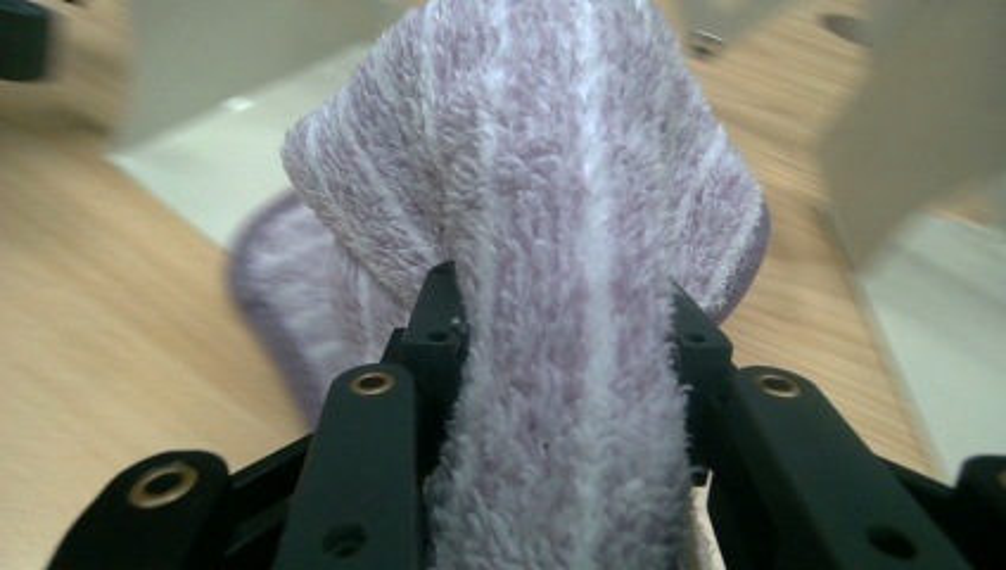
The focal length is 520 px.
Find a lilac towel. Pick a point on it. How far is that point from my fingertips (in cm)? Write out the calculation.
Where the fingertips would meet: pixel (542, 315), depth ≈ 11.2 cm
Lilac towel: pixel (516, 150), depth ≈ 8.6 cm
Forward = object depth − fingertip depth = 8.6 − 11.2 = -2.6 cm
Right of the fingertips ≈ -0.6 cm
Down from the fingertips ≈ -2.9 cm
Distance = √(forward² + right² + down²) = √((-2.6)² + (-0.6)² + (-2.9)²) = 3.9 cm
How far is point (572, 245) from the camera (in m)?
0.078
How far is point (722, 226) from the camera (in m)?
0.111
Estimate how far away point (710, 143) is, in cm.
11.1
